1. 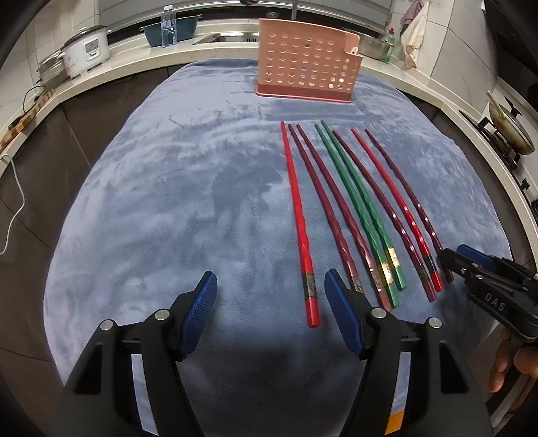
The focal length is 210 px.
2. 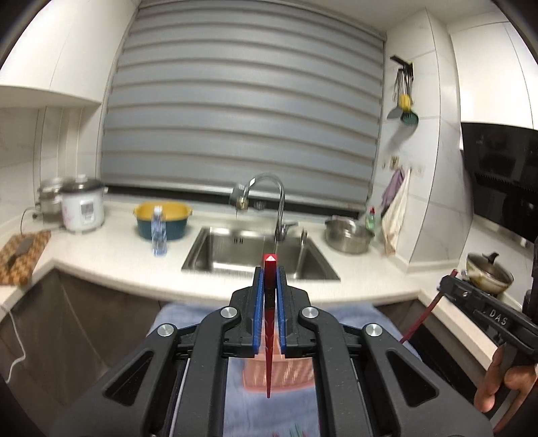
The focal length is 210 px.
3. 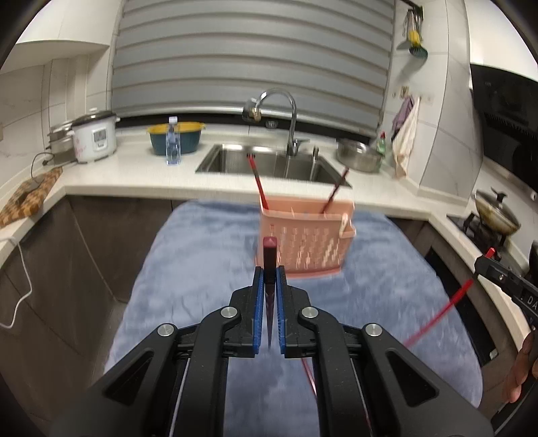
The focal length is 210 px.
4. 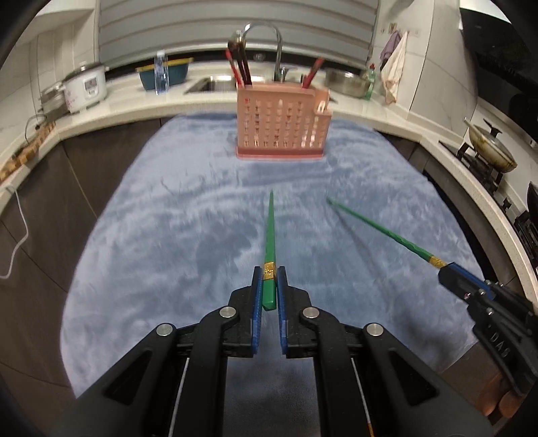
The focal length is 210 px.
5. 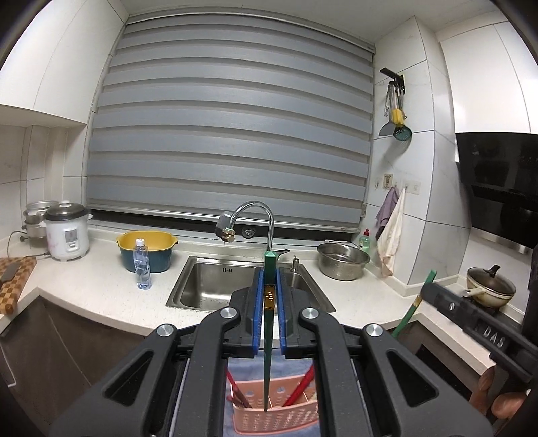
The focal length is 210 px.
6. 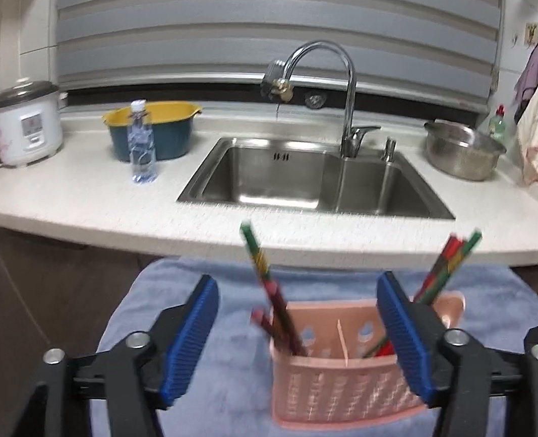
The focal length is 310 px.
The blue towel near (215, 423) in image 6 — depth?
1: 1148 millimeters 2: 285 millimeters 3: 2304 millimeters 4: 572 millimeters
2

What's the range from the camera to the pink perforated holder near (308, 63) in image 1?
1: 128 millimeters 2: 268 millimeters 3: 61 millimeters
2

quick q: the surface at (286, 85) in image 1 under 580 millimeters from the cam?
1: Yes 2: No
1

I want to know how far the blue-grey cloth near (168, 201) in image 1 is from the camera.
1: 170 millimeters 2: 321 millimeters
1

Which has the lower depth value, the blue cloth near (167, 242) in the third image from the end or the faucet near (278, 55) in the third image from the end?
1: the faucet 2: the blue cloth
2

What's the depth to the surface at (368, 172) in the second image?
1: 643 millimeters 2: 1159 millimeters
2

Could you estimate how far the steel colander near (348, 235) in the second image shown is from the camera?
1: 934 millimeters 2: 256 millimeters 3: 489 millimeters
1

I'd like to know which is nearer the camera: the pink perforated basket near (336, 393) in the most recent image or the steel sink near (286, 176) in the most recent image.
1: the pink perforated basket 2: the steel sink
1

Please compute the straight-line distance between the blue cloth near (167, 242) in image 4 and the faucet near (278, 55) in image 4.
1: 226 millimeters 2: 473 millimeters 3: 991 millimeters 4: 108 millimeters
3

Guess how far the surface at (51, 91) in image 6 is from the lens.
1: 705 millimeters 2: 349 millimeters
1

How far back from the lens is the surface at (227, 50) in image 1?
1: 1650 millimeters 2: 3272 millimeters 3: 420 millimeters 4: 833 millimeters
3

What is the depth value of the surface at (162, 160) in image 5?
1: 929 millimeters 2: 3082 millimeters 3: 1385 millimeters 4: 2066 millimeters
1

